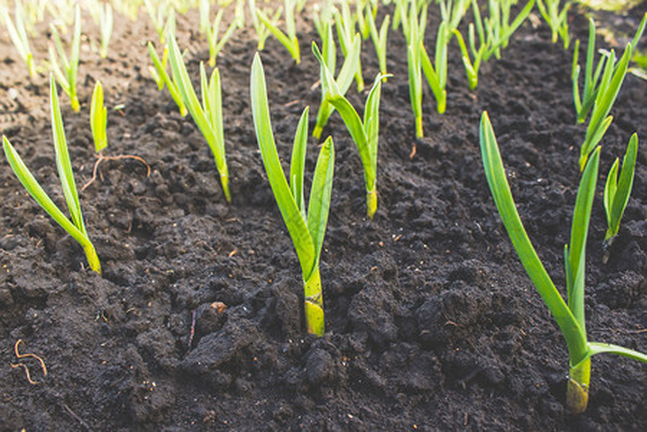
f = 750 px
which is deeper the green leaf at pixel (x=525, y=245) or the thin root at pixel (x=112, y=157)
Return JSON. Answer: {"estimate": "thin root"}
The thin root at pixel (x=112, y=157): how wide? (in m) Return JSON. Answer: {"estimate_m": 0.002}
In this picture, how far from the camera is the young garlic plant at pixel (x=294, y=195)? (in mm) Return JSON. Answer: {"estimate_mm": 375}
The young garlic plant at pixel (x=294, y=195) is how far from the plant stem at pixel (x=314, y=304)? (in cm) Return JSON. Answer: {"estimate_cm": 5.7}
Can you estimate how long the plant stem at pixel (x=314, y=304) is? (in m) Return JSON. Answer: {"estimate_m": 0.034}
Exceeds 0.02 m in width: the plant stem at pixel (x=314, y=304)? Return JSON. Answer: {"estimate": false}
